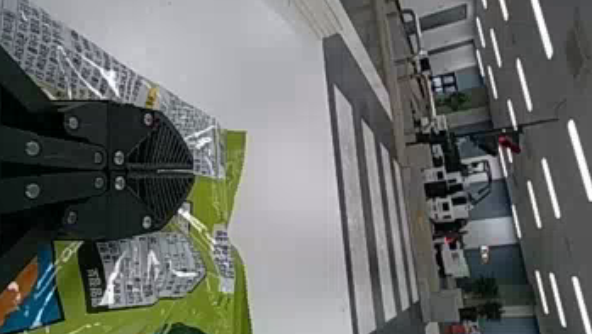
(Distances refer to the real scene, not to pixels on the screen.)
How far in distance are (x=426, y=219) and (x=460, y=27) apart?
31.189 ft

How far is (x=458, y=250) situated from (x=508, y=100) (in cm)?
469.4

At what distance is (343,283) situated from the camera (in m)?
0.543

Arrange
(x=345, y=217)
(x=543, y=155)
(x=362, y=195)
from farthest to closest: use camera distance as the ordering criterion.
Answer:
(x=543, y=155)
(x=362, y=195)
(x=345, y=217)

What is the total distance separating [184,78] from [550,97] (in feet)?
25.008

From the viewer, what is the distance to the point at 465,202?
901.5 centimetres

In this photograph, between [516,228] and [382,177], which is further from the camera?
[516,228]

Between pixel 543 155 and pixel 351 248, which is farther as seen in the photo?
pixel 543 155

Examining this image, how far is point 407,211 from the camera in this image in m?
6.403

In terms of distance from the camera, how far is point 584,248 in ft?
19.504

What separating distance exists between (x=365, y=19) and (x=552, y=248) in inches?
267.14

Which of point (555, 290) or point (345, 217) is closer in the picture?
point (345, 217)

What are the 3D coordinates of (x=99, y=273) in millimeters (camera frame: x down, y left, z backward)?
(55, 100, -190)

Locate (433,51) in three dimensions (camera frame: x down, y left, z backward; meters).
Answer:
(-4.745, -5.646, -14.933)

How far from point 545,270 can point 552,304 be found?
853 millimetres

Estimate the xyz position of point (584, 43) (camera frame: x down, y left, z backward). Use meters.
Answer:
(-1.559, -3.624, -4.480)

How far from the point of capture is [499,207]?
13376mm

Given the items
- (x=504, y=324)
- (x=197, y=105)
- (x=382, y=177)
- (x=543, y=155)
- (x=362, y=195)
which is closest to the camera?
(x=197, y=105)

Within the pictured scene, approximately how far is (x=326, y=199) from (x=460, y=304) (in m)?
8.278

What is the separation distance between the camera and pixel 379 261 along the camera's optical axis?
388.5 cm

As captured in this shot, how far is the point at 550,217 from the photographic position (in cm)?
789.8

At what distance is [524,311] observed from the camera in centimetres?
1207.8

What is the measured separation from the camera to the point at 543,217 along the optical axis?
849.8 cm
